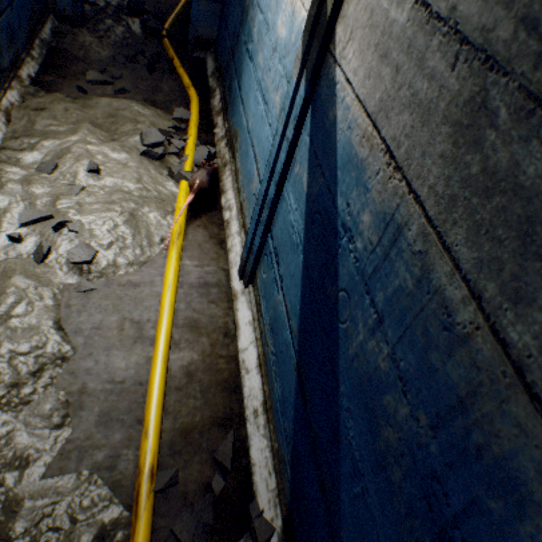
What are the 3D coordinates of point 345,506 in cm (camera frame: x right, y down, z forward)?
(23, 70, 134)

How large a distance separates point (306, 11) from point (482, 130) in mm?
1384

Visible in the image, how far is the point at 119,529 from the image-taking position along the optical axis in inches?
71.3

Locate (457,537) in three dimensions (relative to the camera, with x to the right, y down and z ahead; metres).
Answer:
(0.37, 0.52, 0.86)

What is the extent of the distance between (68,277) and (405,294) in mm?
2089

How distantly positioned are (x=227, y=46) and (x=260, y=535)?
153 inches

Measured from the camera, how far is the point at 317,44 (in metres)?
1.58

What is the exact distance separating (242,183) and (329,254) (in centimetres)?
166

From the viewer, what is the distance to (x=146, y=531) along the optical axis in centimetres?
180

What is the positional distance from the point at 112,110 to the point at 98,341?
7.19ft

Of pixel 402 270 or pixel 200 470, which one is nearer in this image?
pixel 402 270

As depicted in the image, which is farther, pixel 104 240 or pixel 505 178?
pixel 104 240

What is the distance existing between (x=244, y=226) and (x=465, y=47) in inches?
83.2

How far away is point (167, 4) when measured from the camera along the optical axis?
19.0 feet

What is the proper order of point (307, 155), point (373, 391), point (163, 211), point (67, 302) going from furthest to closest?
point (163, 211), point (67, 302), point (307, 155), point (373, 391)

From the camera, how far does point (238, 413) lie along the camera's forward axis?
2.25 meters

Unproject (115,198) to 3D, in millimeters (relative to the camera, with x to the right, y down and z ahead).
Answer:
(-1028, -499, 2917)

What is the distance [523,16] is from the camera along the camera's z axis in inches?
27.4

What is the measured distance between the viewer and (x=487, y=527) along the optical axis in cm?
78

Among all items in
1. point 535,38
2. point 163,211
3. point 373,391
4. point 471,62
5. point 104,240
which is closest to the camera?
point 535,38

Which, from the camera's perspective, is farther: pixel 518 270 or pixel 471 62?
pixel 471 62

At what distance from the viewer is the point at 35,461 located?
1914 mm

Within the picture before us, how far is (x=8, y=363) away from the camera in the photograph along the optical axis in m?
2.05
